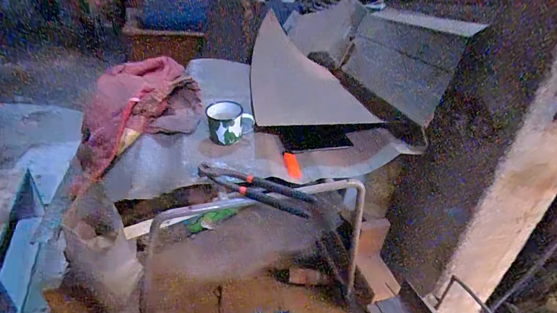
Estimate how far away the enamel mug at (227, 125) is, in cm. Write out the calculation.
Edge pixels: (207, 122), (254, 122)
Physical span ≈ 10.1 cm
Span in pixels = 254 − 207 = 47 px
Focal length ≈ 340 px
Distance from the camera = focal length × physical span / span in pixels = 340 × 10.1 / 47 = 73.1 cm
